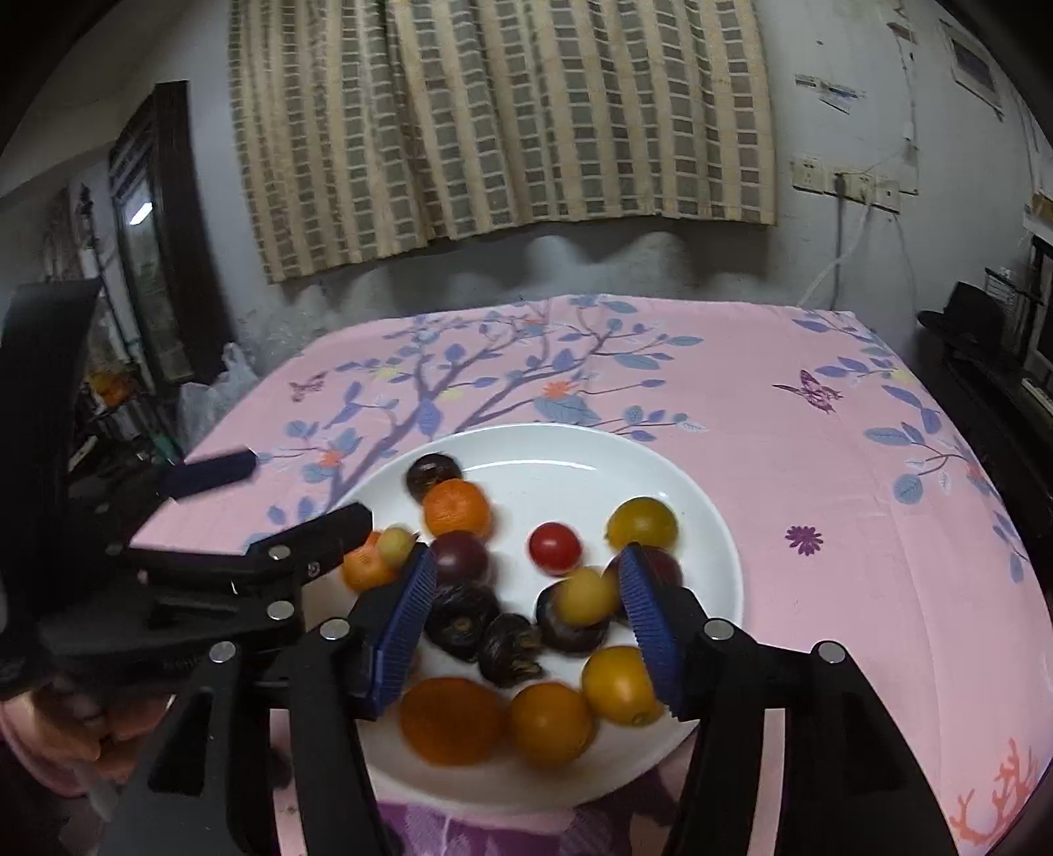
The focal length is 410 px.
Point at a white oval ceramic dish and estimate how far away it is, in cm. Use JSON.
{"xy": [539, 471], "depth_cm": 28.9}
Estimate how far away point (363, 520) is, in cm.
14.5
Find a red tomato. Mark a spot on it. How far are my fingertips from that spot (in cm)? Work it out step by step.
Where the fingertips would meet: at (532, 560), depth ≈ 12.9 cm
Red tomato: at (553, 545), depth ≈ 21.7 cm
Forward = object depth - fingertip depth = 21.7 - 12.9 = 8.8 cm
Right of the fingertips ≈ 1.3 cm
Down from the fingertips ≈ 1.6 cm
Total distance = √(forward² + right² + down²) = √(8.8² + 1.3² + 1.6²) = 9.0 cm
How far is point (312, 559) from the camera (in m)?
0.112
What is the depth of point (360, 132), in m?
0.681
